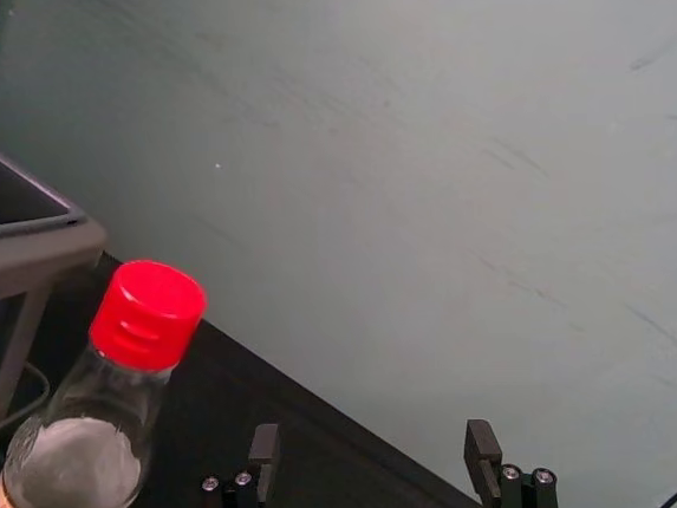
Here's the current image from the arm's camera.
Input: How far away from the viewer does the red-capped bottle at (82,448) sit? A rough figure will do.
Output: 0.15 m
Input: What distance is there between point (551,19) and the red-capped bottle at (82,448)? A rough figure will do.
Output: 0.64 m
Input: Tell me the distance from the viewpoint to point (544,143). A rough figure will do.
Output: 0.60 m
